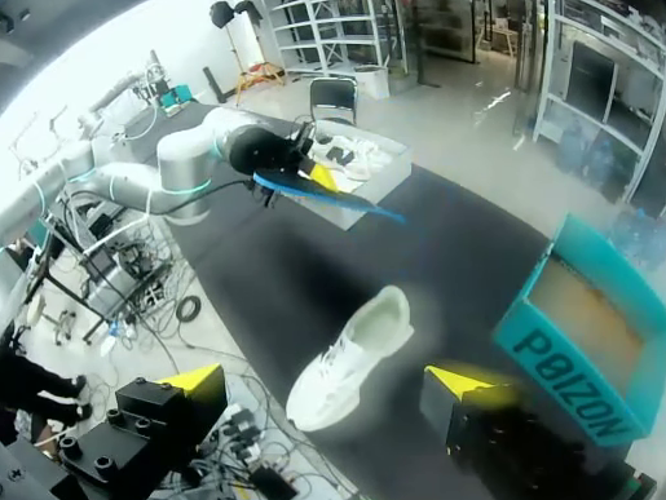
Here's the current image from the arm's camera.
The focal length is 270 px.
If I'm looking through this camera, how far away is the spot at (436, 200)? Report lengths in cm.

68.8 cm

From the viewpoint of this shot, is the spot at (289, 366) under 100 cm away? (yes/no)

yes

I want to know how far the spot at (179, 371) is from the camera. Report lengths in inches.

51.2 in

